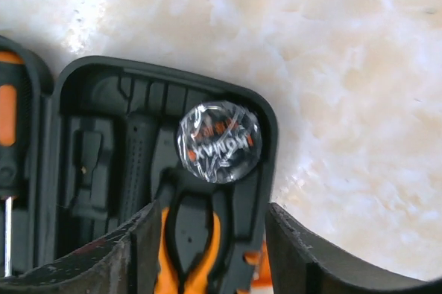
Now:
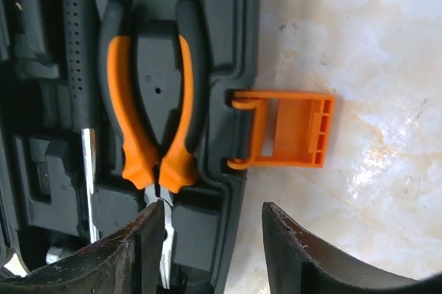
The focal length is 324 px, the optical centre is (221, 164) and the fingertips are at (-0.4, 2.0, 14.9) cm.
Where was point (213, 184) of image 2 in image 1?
out of view
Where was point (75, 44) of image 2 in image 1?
[132, 193]
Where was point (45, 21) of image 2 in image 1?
[109, 186]
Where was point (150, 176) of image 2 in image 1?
out of view
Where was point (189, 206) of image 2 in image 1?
out of view
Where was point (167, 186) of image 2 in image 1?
out of view
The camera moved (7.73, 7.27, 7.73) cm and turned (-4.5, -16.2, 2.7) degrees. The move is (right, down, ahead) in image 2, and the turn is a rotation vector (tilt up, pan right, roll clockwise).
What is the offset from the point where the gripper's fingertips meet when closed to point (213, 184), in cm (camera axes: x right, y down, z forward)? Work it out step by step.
In image 1: out of view, so can't triangulate
Depth ≈ 15.3 cm
Right of the camera = (x - centre x) × depth / focal length = (213 - 221) × 15.3 / 324 = -0.4 cm
Down from the camera = (y - centre y) × depth / focal length = (184 - 164) × 15.3 / 324 = 0.9 cm
Offset = (right, down, depth) - fingertips = (-0.4, 0.9, 15.3) - (-0.4, 2.0, 14.9) = (0.0, -1.1, 0.4) cm
Would the fingertips close on that exact spot? maybe
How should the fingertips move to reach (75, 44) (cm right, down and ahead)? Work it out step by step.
In image 1: (132, 193)
Lens distortion: small
With the camera's turn undone = (132, 193) rotated by (4.5, 16.2, -2.7) degrees = (227, 169)
Parallax in x = 227 - 75 = 152 px
Pixels from centre = 227 - 221 = 6 px
Depth = (focal length × move right - pixels from centre × move ahead) / parallax = (324 × 7.73 - 6 × 7.73) / 152 = (2504.52 - 46.38) / 152 = 2458.14 / 152 = 16.2 cm
Right of the camera = (x - centre x) × depth / focal length = (75 - 221) × 16.2 / 324 = -7.3 cm
Down from the camera = (y - centre y) × depth / focal length = (44 - 164) × 16.2 / 324 = -6.0 cm
Offset = (right, down, depth) - fingertips = (-7.3, -6.0, 16.2) - (-0.4, 2.0, 14.9) = (-6.9, -8.0, 1.3) cm
Would the fingertips close on that exact spot? no
